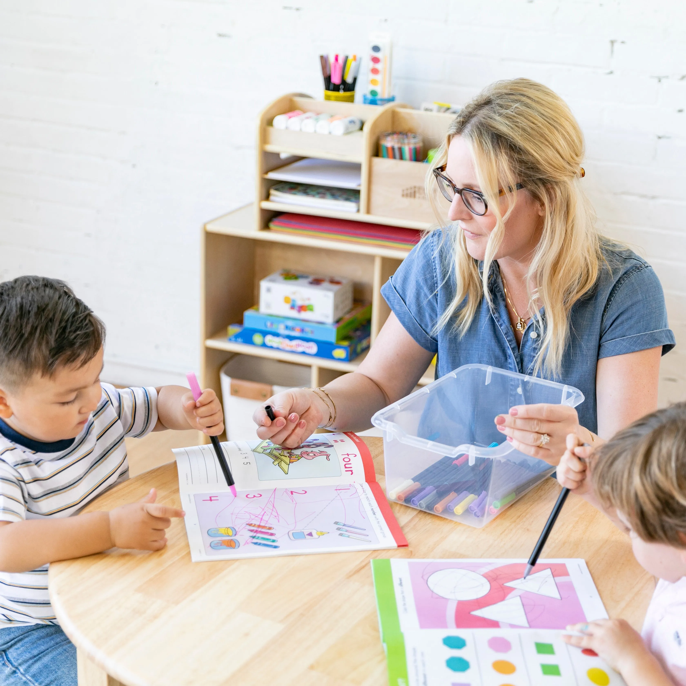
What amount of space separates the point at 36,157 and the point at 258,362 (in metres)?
1.15

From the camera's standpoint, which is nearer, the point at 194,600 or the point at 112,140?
the point at 194,600

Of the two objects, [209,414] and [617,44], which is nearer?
[209,414]

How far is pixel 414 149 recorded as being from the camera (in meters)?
2.14

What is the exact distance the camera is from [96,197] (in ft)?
9.56

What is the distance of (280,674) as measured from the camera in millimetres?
800

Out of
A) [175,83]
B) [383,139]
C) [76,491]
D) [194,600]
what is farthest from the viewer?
[175,83]

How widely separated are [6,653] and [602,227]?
6.25 feet

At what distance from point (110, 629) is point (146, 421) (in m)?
0.54

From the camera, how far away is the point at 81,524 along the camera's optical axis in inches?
39.3

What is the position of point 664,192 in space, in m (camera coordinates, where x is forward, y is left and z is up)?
(2.24, -0.91, 0.43)

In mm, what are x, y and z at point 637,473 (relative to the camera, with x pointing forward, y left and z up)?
(764, -284, -126)

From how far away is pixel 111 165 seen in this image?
2.85 m

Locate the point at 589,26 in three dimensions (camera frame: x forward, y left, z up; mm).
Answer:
(2186, -679, 874)

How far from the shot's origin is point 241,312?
270cm

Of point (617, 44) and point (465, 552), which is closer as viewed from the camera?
point (465, 552)

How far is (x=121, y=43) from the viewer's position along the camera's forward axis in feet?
8.84

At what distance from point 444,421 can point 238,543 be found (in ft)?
1.57

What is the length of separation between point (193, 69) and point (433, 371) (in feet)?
4.20

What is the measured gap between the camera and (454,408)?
1382 mm

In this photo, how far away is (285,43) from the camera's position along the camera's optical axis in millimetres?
2506

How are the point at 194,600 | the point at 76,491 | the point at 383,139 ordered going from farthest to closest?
the point at 383,139, the point at 76,491, the point at 194,600

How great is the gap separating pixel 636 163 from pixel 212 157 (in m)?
1.37
